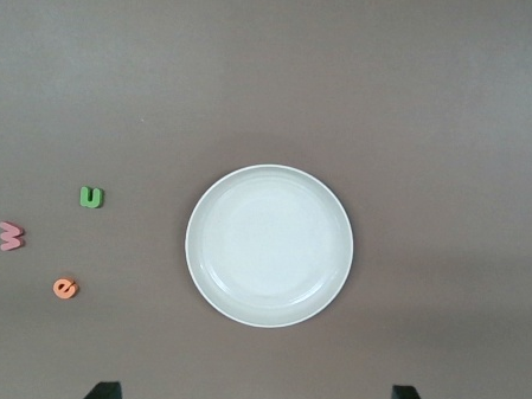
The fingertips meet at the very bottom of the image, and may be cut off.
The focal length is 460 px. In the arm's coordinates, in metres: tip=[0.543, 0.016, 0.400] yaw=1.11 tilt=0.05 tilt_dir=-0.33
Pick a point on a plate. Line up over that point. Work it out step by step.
Plate: pixel (268, 238)
Where the gripper would land: (276, 223)
Offset right in the picture ≈ -0.011 m
Offset up in the picture ≈ -0.018 m
Picture right, in the arm's axes = (cos(yaw), sin(yaw)) = (cos(1.11), sin(1.11)) = (0.445, 0.896)
Picture up, in the arm's axes = (-sin(yaw), cos(yaw)) = (-0.896, 0.445)
Move = offset right × picture right + offset up × picture up = -0.011 × (0.445, 0.896) + (-0.018) × (-0.896, 0.445) = (0.011, -0.018) m
Goal = tip + move = (0.543, 0.016) + (0.011, -0.018) = (0.554, -0.002) m
Length of the move = √(0.011² + (-0.018)²) = 0.021 m
Already lined up (within 0.02 m)? 0.021 ≥ 0.02, so no
